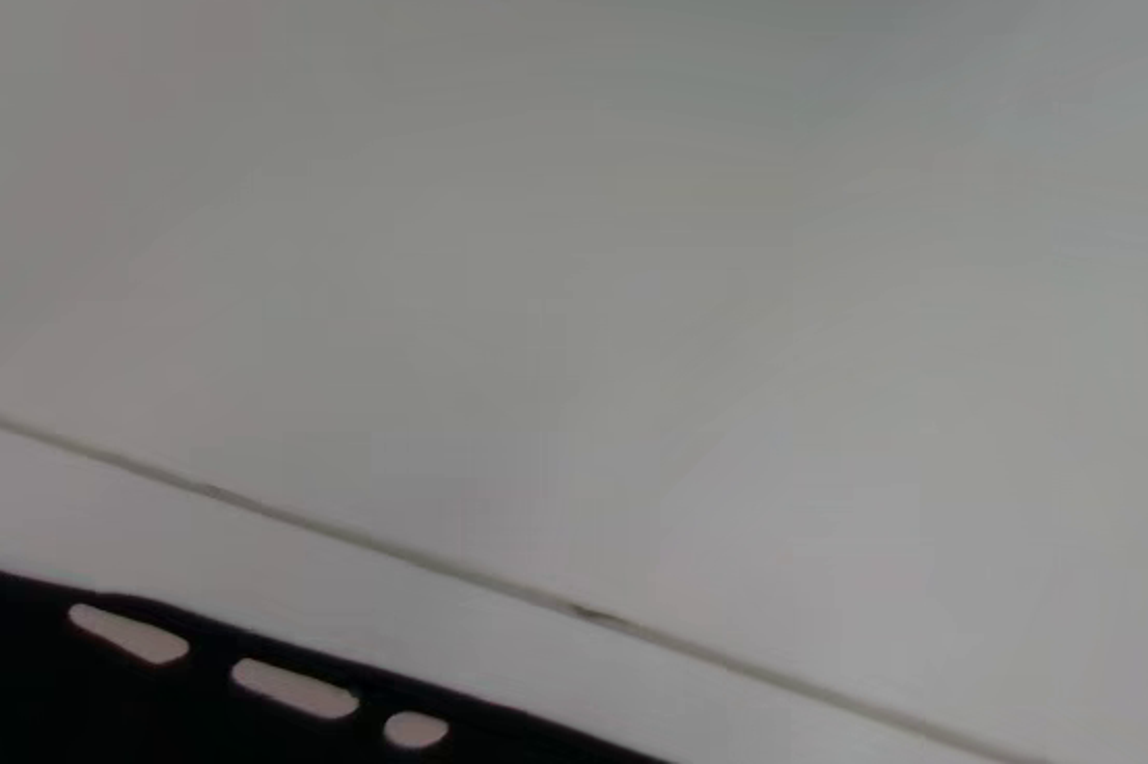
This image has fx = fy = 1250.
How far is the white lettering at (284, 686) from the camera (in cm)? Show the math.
Actual size ≈ 3.2 cm
Edge pixels: (234, 668), (353, 711)
Size in the image = √((353 - 234)² + (711 - 668)²) = 127 px
Depth = focal length × actual size / size in the image = 1250 × 3.2 / 127 = 31.5 cm
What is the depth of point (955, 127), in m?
0.543
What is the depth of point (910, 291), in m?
0.444
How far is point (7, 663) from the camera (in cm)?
30.1
